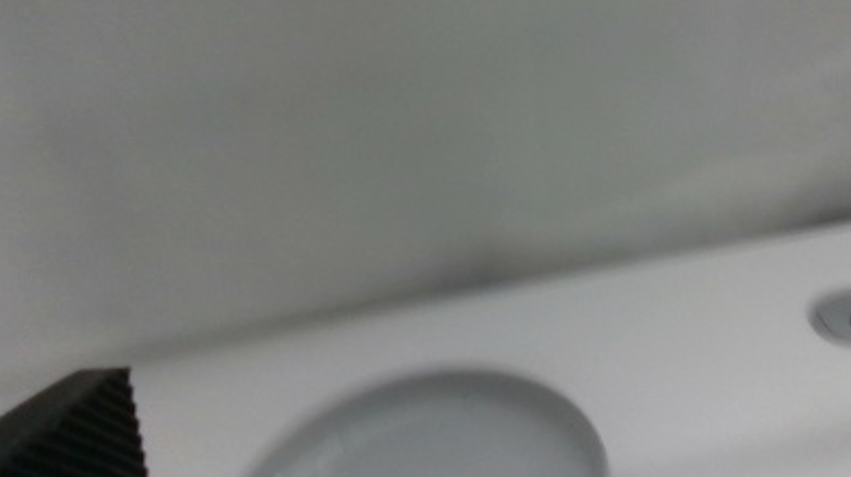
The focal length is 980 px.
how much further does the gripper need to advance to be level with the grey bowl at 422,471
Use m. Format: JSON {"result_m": 0.309}
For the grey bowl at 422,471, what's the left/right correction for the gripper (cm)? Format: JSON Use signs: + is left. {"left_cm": 5.6}
